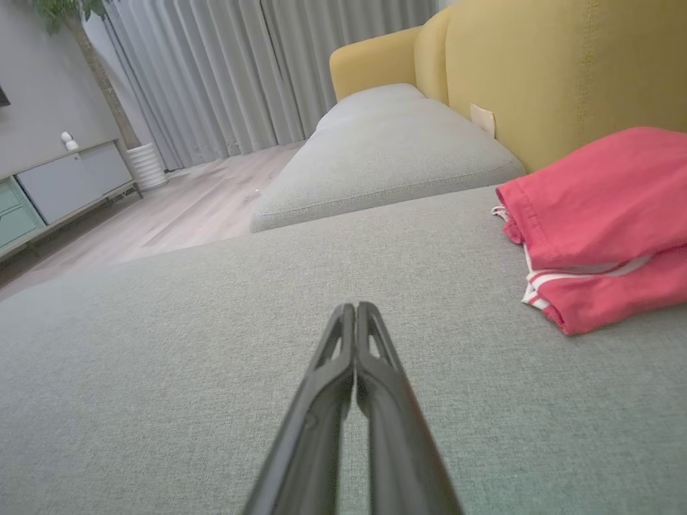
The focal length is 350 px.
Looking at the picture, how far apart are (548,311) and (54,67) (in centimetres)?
374.7

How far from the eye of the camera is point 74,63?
115.99 inches

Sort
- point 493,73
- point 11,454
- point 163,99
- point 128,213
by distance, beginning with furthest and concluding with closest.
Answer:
point 163,99 → point 128,213 → point 493,73 → point 11,454

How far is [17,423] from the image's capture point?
24.9 cm

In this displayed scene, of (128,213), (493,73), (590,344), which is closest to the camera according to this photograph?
(590,344)

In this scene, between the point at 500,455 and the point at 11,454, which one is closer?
the point at 500,455

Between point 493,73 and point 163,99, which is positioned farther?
point 163,99

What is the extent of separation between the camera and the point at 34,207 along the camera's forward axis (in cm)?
207.3

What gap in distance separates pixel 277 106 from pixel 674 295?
3880mm

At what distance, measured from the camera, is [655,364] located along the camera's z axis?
0.566 feet

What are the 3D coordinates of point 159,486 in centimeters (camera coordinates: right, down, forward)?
(-10.1, 12.5, 18.3)

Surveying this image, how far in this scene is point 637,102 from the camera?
19.32 inches

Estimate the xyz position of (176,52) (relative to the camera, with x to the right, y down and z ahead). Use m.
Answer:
(-1.588, -1.948, 3.493)

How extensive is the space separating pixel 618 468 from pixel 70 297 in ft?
1.821

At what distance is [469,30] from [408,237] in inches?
38.68

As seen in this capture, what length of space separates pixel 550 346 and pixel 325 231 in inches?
10.85

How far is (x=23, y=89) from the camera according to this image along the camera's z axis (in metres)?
2.462

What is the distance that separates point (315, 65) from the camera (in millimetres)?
3470

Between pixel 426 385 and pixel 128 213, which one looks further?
pixel 128 213

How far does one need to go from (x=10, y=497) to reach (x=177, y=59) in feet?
13.587

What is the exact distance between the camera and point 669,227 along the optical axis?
0.204 m

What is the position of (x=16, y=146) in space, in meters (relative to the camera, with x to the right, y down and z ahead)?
(-2.156, -0.737, 2.350)

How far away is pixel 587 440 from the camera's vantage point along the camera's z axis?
151mm
